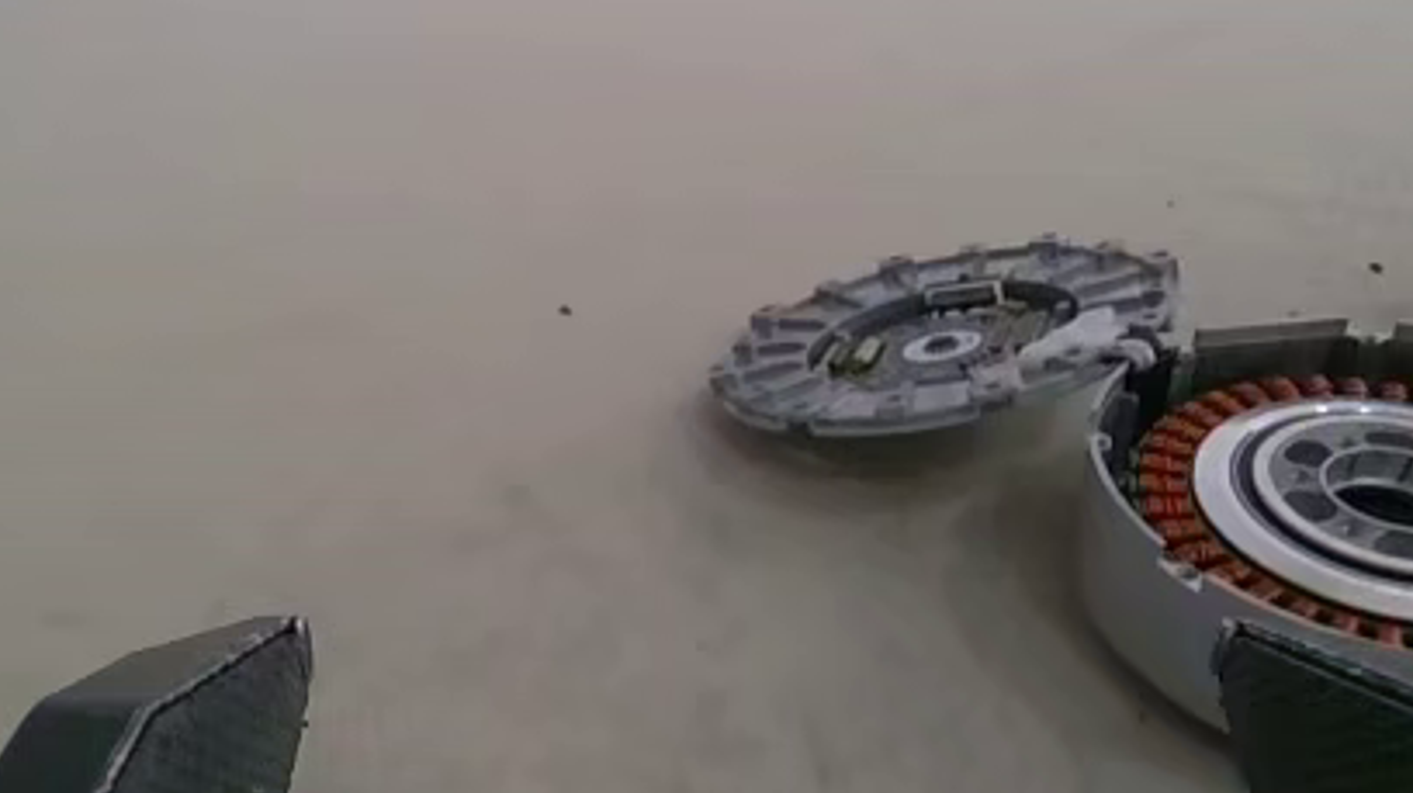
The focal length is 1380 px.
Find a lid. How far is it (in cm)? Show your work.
Position in the image: (929, 341)
Edges: (716, 370), (1176, 306)
Span in pixels = √((1176 − 716)² + (370 − 306)²) = 464 px
Actual span ≈ 8.4 cm
Distance = focal length × actual span / span in pixels = 1380 × 8.4 / 464 = 25.0 cm
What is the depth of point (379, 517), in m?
0.25
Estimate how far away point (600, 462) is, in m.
0.26
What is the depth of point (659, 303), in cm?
30.4
